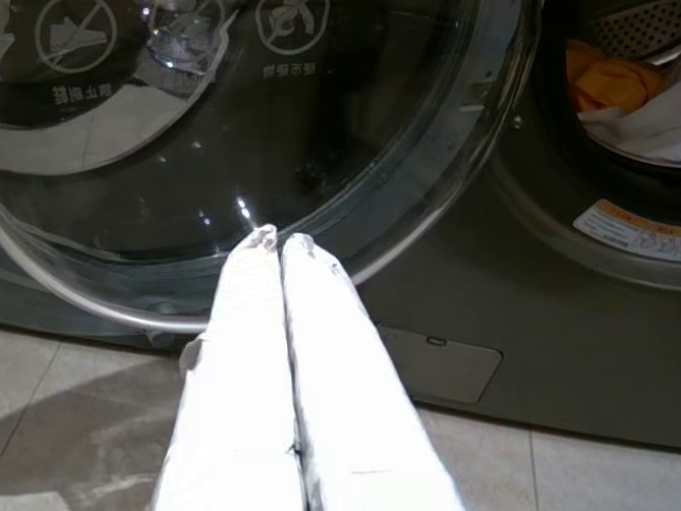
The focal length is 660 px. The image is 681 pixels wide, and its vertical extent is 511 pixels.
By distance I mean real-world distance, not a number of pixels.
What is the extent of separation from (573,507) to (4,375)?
773 mm

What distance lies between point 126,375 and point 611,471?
66.3 cm

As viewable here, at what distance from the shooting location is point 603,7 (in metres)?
0.977

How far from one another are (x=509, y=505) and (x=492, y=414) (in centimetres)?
12.3

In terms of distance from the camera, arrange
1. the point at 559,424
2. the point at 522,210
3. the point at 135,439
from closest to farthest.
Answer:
the point at 522,210 → the point at 135,439 → the point at 559,424

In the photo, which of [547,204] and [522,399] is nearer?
[547,204]

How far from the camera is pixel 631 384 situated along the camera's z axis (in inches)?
34.96

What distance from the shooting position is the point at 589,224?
76.9 cm

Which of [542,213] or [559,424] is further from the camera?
[559,424]

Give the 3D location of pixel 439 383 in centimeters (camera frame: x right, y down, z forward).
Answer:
(12.4, 16.9, 91.2)

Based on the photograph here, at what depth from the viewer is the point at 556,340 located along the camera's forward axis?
84.5cm

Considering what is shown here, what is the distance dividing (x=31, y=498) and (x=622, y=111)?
84.0cm

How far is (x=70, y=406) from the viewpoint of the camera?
0.849 meters

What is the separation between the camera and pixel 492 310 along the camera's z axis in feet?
2.707

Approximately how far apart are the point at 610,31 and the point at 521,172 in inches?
14.05

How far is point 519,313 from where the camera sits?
2.701 feet

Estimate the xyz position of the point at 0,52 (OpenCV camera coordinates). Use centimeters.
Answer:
(-21.9, -13.2, 40.7)

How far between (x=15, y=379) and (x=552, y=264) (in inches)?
27.54

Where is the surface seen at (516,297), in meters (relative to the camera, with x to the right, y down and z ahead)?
(0.193, 0.049, 0.808)

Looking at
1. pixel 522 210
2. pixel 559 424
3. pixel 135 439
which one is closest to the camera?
pixel 522 210

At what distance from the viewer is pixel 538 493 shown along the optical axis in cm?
89.3

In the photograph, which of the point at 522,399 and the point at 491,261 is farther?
the point at 522,399

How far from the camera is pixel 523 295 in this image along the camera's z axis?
80.5 cm
